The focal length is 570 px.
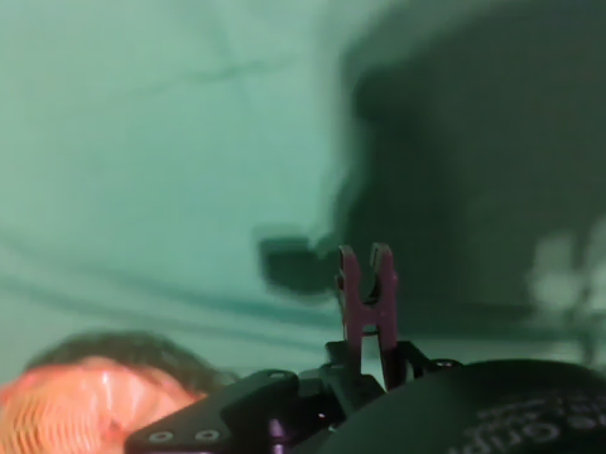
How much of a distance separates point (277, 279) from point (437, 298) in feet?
0.276

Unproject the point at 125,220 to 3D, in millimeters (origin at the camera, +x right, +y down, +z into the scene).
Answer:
(-88, -3, 279)

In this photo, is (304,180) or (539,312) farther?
(539,312)

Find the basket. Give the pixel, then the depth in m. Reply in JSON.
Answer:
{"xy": [80, 406], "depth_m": 0.306}

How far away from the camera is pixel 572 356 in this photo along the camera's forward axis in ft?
1.039

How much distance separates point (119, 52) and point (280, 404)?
0.187 metres

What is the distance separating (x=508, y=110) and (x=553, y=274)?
3.53 inches

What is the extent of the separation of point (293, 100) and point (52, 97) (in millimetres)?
110

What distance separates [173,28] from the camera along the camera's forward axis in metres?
0.249

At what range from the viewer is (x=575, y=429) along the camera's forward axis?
0.080 m

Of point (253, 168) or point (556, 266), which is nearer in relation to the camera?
point (253, 168)

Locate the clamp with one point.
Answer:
[371,299]

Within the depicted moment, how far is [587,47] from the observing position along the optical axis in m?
0.260

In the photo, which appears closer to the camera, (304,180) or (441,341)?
(304,180)

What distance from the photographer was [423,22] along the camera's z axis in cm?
25.3

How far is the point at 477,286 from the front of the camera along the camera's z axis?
11.79 inches

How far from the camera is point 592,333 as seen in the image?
31.2 centimetres

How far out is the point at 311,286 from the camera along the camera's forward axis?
296mm

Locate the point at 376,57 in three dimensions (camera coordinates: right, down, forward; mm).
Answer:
(33, -76, 257)
